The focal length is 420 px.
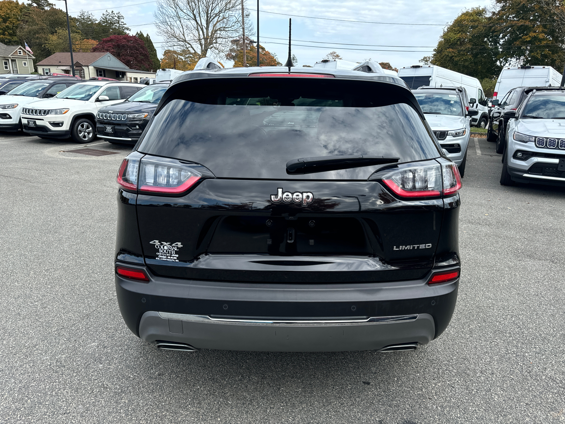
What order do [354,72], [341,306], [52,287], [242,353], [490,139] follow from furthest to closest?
[490,139], [52,287], [242,353], [354,72], [341,306]

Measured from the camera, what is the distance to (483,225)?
5.72 metres

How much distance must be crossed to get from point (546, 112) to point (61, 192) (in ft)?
30.1

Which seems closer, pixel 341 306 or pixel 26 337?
pixel 341 306

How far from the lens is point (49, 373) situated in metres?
2.56

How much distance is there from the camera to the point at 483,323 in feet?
10.6

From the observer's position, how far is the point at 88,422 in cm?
217

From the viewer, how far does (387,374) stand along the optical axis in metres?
2.63

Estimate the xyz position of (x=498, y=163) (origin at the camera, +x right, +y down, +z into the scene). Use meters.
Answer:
(5.53, -1.26, 10.90)

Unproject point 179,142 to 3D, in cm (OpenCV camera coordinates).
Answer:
(-51, -35, 211)

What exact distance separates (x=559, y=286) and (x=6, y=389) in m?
4.39

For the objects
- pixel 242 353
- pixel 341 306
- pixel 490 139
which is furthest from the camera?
pixel 490 139

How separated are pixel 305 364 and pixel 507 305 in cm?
190

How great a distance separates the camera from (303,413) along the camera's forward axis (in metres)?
2.28

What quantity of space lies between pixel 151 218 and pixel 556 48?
50284 millimetres

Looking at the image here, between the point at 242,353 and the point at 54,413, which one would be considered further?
the point at 242,353

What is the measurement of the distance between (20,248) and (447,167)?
176 inches

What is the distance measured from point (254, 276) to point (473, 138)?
655 inches

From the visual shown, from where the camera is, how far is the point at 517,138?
7.62m

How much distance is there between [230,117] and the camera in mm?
2143

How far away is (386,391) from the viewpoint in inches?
97.2

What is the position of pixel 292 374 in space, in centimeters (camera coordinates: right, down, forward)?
(6, 100, 260)

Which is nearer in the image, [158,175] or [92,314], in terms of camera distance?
[158,175]
